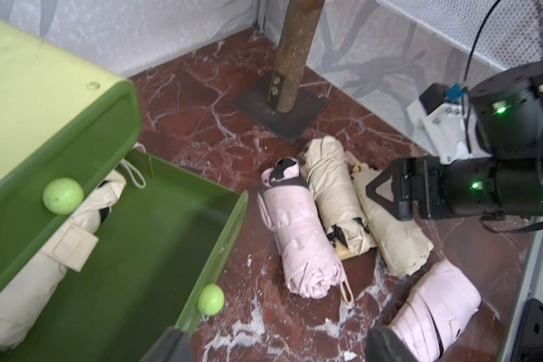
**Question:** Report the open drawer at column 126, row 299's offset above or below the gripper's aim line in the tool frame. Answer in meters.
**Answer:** Go 0.139 meters down.

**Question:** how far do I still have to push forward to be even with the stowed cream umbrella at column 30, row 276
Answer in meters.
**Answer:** 0.115 meters or so.

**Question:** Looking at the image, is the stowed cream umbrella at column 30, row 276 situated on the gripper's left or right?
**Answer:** I'm going with left.

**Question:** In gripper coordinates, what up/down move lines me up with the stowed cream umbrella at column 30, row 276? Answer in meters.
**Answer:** Go 0.088 meters down.

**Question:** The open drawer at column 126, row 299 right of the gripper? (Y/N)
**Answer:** N

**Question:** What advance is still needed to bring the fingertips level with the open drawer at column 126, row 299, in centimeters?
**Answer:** Close to 13.8 centimeters.

